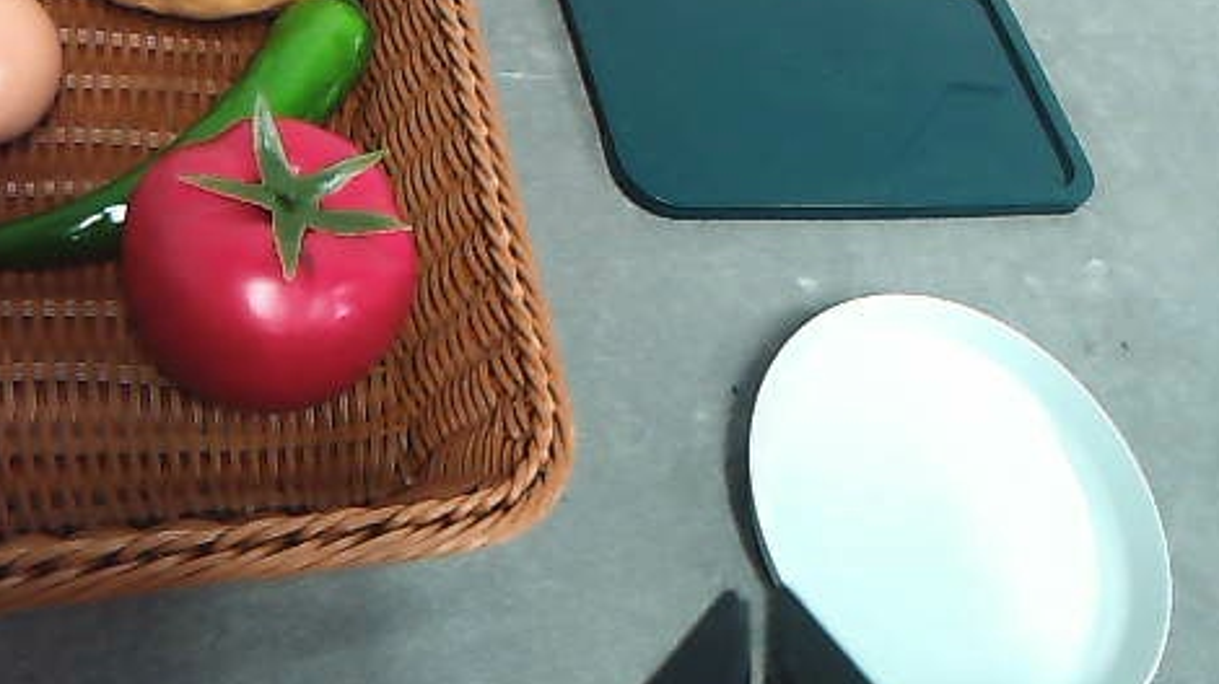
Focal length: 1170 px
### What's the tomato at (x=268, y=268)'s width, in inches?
Approximately 3.1 in

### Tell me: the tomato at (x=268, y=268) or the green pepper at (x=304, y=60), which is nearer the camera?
The tomato

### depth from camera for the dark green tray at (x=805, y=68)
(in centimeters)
Approximately 57.1 cm

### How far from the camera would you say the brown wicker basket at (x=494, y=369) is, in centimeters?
Approximately 35.8 cm

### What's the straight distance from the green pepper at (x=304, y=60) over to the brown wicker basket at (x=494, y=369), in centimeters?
Approximately 13.2 cm

